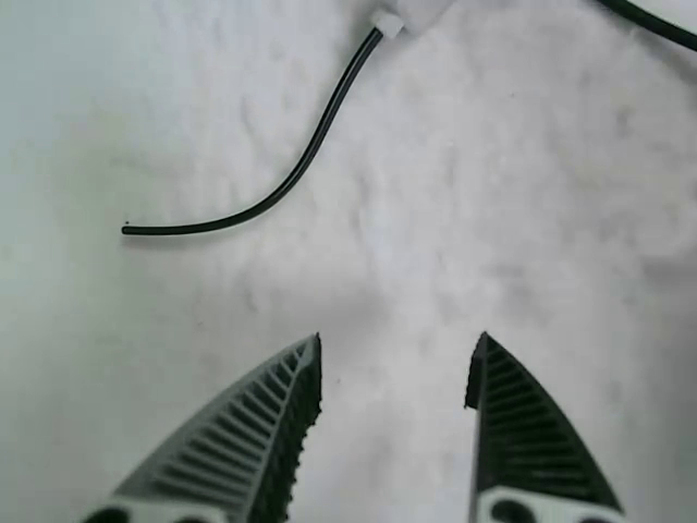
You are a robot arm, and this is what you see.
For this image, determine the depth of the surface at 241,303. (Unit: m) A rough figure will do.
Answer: 0.16 metres.
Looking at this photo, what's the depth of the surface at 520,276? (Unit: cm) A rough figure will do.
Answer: 15 centimetres.
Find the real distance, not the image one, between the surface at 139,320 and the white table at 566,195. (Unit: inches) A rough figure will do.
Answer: 5 inches.
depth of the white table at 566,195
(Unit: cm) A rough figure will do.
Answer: 15 centimetres.
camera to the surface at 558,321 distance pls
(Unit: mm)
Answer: 147 millimetres.
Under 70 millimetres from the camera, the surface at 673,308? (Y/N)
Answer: N.
